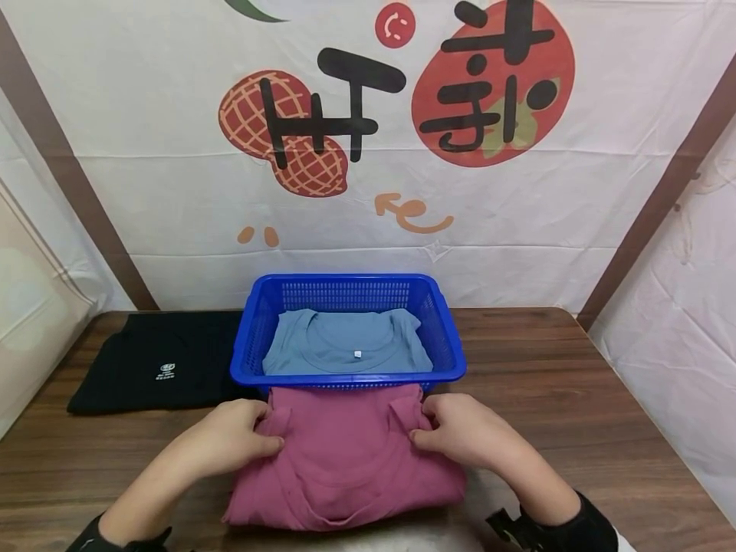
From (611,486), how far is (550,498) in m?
0.247

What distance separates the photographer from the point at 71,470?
498mm

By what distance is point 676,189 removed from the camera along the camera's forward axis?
649mm

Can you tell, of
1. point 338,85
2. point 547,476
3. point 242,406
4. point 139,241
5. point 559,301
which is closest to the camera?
point 547,476

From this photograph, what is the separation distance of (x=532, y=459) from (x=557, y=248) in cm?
49.3

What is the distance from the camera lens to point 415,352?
63.6cm

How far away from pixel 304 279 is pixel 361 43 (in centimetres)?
44.3

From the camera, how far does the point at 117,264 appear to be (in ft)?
2.183

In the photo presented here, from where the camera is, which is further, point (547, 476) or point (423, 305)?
point (423, 305)

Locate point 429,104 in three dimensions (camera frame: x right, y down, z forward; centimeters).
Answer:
(8.8, -27.3, 53.0)

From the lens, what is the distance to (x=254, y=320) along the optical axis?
2.041 ft

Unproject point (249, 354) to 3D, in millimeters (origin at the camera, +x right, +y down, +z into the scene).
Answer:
(-186, 136, 572)

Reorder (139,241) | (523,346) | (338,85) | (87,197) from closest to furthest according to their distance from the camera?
(338,85)
(87,197)
(139,241)
(523,346)

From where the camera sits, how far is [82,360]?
643mm

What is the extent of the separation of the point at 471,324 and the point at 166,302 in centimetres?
63.8

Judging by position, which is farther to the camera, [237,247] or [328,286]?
[328,286]

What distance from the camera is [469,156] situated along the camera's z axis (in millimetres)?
594

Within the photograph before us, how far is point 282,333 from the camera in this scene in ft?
2.230

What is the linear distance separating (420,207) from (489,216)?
133 millimetres

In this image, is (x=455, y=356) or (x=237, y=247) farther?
(x=237, y=247)

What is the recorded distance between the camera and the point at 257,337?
61.7 centimetres

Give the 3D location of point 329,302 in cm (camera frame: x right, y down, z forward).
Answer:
(-7.9, 6.1, 74.6)

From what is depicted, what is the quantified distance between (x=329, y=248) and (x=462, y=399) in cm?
37.7
